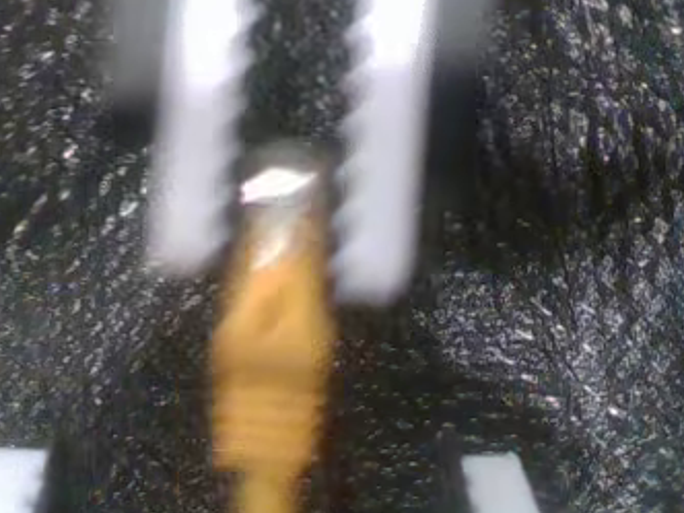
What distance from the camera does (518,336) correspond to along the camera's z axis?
1.229 feet

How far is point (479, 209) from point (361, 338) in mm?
52

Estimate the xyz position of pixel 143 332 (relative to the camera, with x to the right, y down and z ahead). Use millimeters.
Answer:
(-60, 23, 379)

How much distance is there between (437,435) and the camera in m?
0.372

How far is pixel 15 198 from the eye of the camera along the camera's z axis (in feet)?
1.267

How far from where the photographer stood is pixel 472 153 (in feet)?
1.250

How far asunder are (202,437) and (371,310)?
6.3 cm

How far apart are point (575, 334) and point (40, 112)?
177mm

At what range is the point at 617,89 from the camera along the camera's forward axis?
0.381m

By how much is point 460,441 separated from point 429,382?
19 millimetres

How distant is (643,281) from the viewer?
37.4 cm

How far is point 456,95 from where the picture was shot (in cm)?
38.3

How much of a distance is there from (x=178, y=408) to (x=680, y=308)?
0.492 feet

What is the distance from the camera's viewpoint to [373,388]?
37.5 cm

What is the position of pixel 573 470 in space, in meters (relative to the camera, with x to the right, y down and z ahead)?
(0.066, 0.061, 0.369)

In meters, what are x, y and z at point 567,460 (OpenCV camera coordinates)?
(0.064, 0.058, 0.369)

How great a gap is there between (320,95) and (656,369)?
0.418ft

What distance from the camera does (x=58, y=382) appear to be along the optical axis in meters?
0.379
